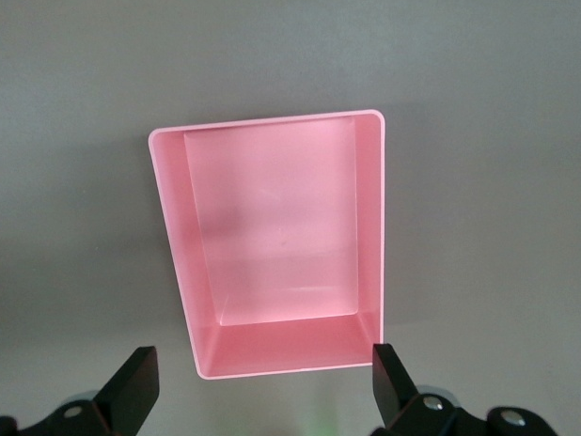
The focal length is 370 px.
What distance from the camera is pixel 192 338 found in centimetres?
45.1

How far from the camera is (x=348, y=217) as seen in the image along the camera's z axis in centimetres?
50.5

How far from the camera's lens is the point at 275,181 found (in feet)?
1.590

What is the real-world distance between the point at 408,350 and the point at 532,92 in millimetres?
413

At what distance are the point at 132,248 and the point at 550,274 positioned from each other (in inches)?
24.41

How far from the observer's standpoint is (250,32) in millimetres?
421

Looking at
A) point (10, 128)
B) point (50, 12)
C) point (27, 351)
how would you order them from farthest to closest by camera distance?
point (27, 351), point (10, 128), point (50, 12)

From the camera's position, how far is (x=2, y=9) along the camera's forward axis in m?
0.405

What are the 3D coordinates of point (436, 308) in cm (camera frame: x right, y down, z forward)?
(22.6, 14.1, 56.1)

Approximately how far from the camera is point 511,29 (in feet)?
1.408

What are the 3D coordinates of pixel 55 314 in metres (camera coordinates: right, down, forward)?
(-0.353, 0.145, 0.541)

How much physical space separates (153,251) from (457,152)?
43.6 centimetres

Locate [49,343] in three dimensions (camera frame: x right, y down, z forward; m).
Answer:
(-0.375, 0.195, 0.558)

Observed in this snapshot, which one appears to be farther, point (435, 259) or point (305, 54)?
point (435, 259)

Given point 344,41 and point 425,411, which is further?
point 344,41

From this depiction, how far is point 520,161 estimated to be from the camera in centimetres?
48.4

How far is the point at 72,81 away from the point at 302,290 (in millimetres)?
405

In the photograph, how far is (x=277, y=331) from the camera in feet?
1.776

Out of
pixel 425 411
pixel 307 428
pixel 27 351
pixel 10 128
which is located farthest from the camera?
pixel 307 428

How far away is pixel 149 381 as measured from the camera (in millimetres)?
140

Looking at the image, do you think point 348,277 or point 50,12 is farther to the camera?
point 348,277

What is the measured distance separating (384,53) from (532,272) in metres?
0.392

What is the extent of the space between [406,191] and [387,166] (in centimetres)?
4.4
